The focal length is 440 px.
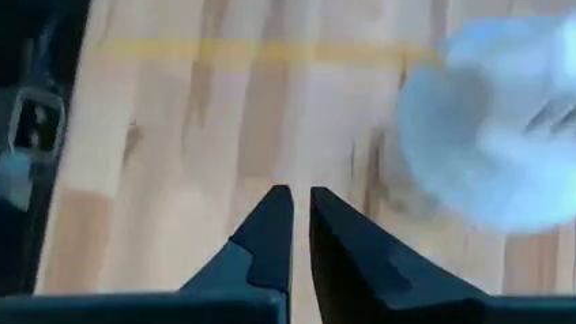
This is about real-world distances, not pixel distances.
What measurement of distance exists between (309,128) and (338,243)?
0.232m

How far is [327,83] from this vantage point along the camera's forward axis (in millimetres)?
307

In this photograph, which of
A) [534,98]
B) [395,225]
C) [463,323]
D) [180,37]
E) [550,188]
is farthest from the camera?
[180,37]

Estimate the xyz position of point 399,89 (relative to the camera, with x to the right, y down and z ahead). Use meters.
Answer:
(0.075, -0.050, 0.299)

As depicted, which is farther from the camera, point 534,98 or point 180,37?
point 180,37

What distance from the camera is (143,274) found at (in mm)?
315

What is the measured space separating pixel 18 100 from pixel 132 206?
0.107 meters

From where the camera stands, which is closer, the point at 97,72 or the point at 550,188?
the point at 550,188

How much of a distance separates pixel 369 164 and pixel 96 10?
0.246 m

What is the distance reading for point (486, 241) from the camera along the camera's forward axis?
0.281 metres

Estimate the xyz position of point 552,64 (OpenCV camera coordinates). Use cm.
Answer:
(7.5, -2.8, 12.7)

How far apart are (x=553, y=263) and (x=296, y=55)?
0.685 ft

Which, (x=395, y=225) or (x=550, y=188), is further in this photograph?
(x=395, y=225)

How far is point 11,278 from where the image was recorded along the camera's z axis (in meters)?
0.333

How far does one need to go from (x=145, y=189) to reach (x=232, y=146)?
0.073 meters

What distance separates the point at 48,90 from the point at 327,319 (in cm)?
30.7

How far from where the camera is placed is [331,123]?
0.304m

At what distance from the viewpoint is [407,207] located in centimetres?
29.0

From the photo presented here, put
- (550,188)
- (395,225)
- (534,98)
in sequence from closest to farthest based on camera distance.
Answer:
1. (534,98)
2. (550,188)
3. (395,225)

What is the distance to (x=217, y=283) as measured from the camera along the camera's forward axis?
2.44 inches

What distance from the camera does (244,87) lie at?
12.44 inches

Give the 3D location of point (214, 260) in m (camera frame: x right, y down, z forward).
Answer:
(-0.011, 0.015, 0.069)

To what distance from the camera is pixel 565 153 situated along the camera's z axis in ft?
0.481
